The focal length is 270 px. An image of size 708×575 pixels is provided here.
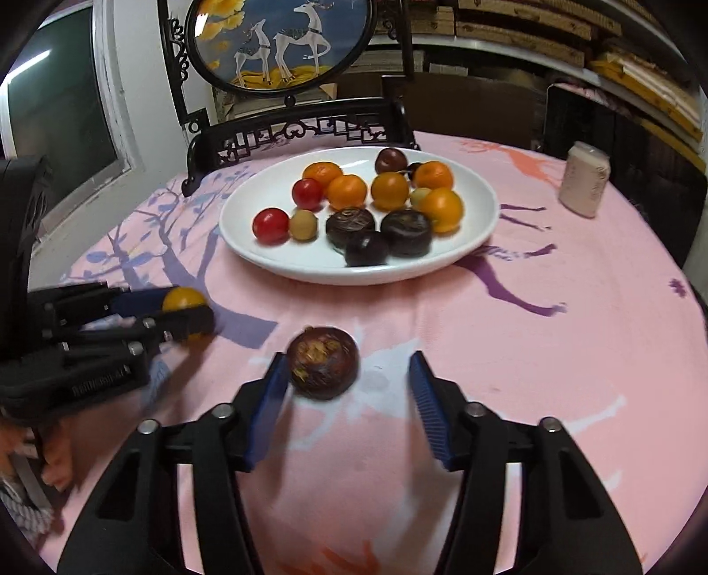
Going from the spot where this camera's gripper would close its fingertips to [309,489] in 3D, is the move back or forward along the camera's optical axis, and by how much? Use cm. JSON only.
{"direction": "back", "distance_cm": 2.9}

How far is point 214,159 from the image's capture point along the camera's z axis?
1.364 ft

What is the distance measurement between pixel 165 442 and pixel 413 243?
17.8 centimetres

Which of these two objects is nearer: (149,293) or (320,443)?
(320,443)

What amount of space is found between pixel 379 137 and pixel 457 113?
27.46 inches

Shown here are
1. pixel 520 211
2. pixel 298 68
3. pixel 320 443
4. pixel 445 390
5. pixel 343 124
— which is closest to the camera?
pixel 445 390

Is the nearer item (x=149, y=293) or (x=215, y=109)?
(x=149, y=293)

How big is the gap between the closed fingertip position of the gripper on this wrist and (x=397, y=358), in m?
0.032

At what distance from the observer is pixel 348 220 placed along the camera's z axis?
0.653 feet

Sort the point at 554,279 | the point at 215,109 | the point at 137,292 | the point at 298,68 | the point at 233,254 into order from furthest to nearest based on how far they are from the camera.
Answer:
the point at 215,109 → the point at 298,68 → the point at 233,254 → the point at 554,279 → the point at 137,292

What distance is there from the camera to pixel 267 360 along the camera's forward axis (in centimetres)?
15.4

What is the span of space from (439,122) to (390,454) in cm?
112.6

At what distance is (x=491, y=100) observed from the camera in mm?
739

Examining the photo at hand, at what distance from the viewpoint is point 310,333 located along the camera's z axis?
144 millimetres

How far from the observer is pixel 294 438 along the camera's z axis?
0.392 feet

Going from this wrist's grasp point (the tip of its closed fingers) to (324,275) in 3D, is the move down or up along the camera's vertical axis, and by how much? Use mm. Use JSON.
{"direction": "up", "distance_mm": 44}

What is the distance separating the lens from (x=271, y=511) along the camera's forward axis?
0.300 feet

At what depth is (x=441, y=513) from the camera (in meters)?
0.086

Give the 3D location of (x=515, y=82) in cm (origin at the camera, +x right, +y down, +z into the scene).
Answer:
(64.5, -80.6, 68.0)

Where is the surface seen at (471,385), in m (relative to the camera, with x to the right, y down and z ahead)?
(0.066, 0.053, 0.132)

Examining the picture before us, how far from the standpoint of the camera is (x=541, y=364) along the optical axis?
132mm

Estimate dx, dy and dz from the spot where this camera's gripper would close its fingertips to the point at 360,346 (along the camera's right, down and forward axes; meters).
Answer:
(0.005, -0.003, 0.027)

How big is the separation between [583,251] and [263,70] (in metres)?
0.497

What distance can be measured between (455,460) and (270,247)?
200mm

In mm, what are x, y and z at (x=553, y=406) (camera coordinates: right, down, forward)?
(115, 67, 112)

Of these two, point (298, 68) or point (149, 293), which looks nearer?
point (149, 293)

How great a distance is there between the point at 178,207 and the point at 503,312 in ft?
1.439
